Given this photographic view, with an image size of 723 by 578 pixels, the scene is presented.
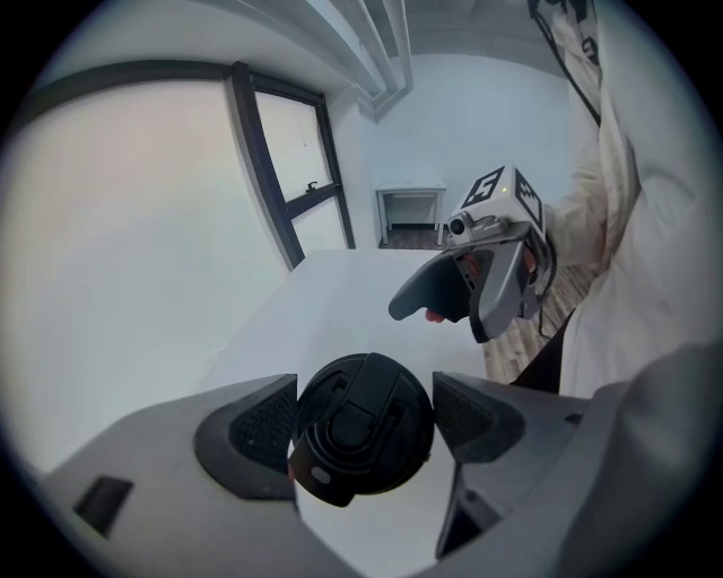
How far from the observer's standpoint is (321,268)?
1.976 feet

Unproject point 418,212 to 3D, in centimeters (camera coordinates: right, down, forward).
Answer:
(85.6, -120.8, 244.0)

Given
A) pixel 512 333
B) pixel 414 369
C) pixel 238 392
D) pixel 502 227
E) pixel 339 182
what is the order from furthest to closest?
pixel 339 182, pixel 512 333, pixel 414 369, pixel 502 227, pixel 238 392

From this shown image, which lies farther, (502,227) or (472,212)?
(472,212)

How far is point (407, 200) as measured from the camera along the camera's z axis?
2.354 meters

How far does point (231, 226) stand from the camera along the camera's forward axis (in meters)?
0.666

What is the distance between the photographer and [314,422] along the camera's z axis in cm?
8.9

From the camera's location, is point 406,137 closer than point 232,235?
No

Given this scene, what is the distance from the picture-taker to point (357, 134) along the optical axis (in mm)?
1226

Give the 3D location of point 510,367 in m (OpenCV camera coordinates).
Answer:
(1.026, 0.544, 0.907)

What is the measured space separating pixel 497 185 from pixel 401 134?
2.596 m

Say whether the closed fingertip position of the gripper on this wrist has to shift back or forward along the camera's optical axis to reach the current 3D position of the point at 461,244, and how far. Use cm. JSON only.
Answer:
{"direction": "forward", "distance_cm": 5.9}

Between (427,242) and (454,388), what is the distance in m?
2.450

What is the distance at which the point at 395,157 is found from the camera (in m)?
1.978

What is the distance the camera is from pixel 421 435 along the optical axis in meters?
0.082

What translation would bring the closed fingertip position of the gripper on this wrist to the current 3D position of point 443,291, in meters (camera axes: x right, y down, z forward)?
(0.086, -0.051, 0.079)

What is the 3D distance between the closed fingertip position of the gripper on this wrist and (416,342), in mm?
246

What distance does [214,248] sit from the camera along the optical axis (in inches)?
23.59

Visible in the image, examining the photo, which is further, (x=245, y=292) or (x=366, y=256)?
(x=245, y=292)

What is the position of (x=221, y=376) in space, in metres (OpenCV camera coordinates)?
(-0.335, 0.205, 0.306)

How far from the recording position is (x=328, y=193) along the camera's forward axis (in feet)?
4.570

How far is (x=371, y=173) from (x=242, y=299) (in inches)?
68.52

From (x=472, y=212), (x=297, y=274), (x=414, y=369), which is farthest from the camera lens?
(x=297, y=274)

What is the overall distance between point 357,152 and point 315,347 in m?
1.730

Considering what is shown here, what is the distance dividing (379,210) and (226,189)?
1834mm

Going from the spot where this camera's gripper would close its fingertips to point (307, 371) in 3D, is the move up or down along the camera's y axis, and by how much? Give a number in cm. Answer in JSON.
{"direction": "down", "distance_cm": 11.0}

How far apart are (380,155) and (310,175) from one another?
144.2 centimetres
